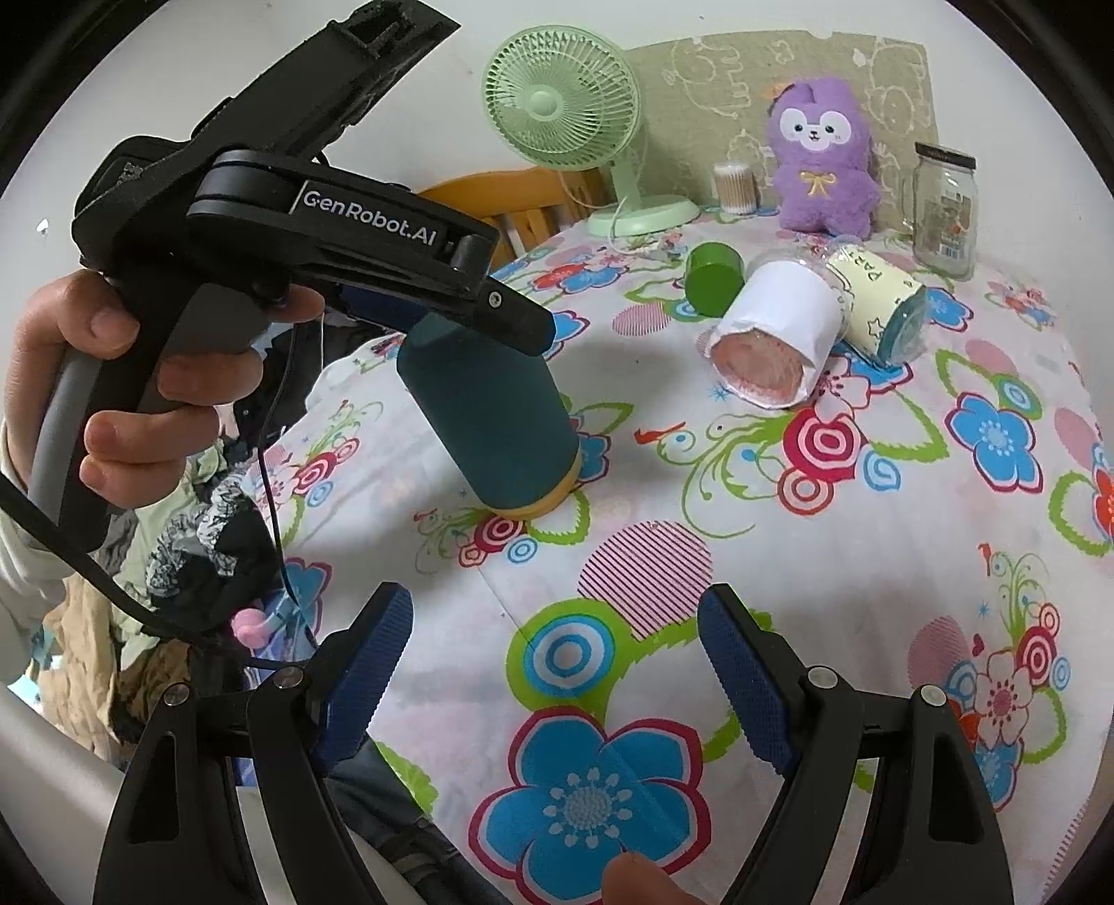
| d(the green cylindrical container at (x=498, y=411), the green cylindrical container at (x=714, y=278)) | 0.218 meters |
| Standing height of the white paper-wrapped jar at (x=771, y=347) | 0.069 meters |
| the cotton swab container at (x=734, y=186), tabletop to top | 0.072 meters |
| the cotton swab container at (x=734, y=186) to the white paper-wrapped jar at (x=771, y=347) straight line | 0.445 meters |
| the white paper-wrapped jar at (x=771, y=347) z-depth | 0.198 meters |
